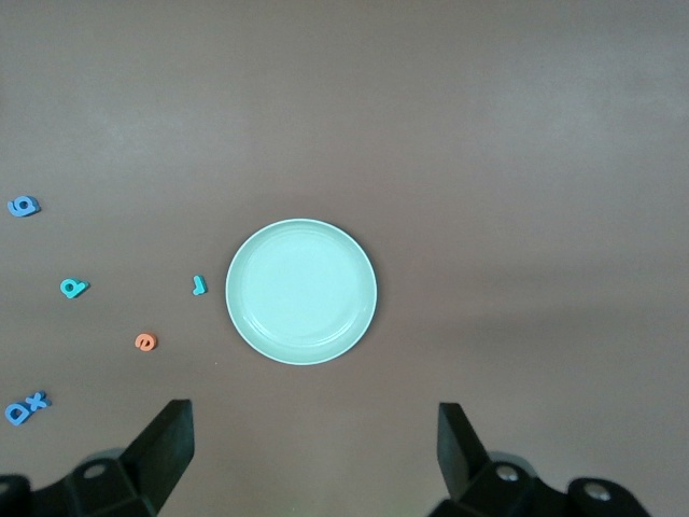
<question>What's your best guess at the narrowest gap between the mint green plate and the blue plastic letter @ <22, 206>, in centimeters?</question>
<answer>26.7</answer>
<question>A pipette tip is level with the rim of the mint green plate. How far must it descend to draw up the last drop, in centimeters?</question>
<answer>1.9</answer>
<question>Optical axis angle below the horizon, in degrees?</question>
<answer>80</answer>
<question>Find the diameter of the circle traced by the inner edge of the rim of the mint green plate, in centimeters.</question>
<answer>18.8</answer>
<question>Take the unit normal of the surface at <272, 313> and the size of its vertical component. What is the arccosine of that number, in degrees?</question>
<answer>2</answer>
